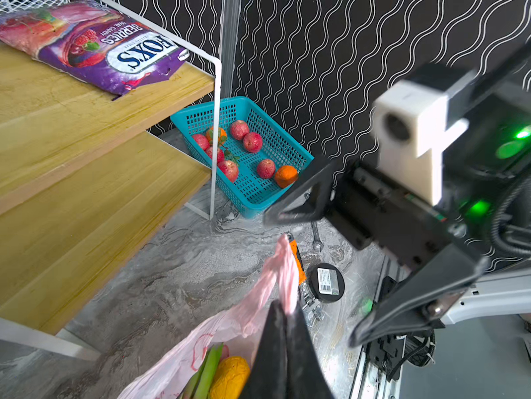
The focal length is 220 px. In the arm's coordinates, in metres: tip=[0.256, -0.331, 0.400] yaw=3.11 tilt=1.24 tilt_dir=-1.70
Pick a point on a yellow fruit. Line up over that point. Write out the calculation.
Yellow fruit: at (233, 370)
Spot straight below the gripper: (229, 381)
Offset right in the picture ≈ 0.003 m
Offset up in the picture ≈ 0.009 m
Picture right, in the arm's axes = (cos(yaw), sin(yaw)) = (cos(3.11), sin(3.11)) = (-1.000, 0.032)
Picture up, in the arm's axes = (-sin(yaw), cos(yaw)) = (-0.032, -1.000)
Move = offset right × picture right + offset up × picture up = 0.003 × (-1.000, 0.032) + 0.009 × (-0.032, -1.000) = (-0.003, -0.009) m
Goal = tip + move = (0.256, -0.331) + (-0.003, -0.009) = (0.253, -0.340) m
Distance to move = √((-0.003)² + (-0.009)²) = 0.009 m
Lined up already (within 0.02 m)? 0.009 < 0.02, so yes
